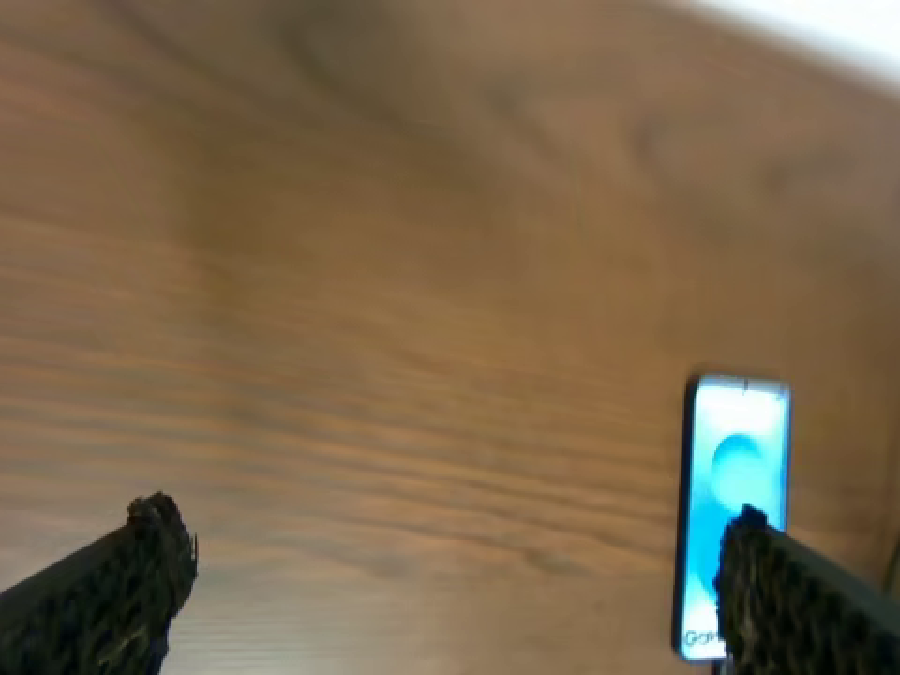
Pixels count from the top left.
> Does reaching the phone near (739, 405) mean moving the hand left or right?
Right.
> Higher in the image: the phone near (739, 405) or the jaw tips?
The phone near (739, 405).
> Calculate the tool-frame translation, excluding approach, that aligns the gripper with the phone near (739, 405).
Right: 0.169 meters, down: 0.123 meters.
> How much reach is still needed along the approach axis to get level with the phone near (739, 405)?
0.237 meters.
